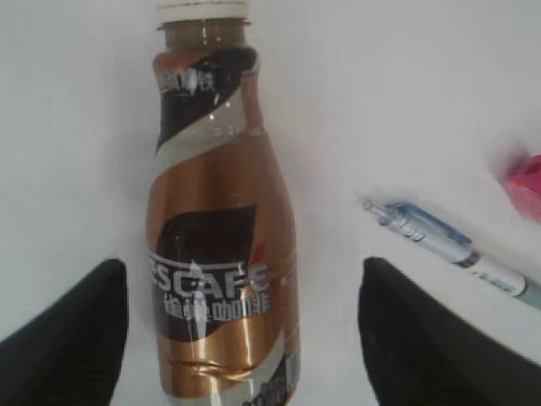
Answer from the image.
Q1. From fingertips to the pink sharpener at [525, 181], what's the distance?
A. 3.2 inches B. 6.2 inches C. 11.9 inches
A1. B

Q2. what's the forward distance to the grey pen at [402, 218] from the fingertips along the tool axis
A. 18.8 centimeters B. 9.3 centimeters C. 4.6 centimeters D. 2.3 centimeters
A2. B

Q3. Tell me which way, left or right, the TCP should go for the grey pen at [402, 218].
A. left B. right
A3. B

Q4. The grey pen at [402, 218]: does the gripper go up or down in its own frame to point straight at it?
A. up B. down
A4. B

